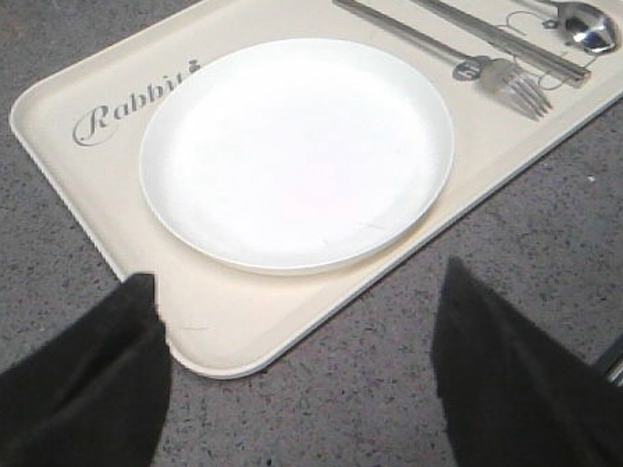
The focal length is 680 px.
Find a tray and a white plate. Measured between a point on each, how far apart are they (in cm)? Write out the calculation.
Tray: at (78, 121), depth ≈ 45.2 cm
White plate: at (298, 154), depth ≈ 41.0 cm
Gap across the image ≈ 14.7 cm
Depth gap = 45.2 - 41.0 = 4.2 cm
Total distance = √(gap across the image² + depth gap²) = √(14.7² + 4.2²) = 15.3 cm
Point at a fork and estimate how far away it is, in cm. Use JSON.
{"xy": [502, 78], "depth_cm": 43.9}
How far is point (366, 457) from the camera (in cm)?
29.6
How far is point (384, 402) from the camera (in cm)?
31.1
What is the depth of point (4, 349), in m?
0.35
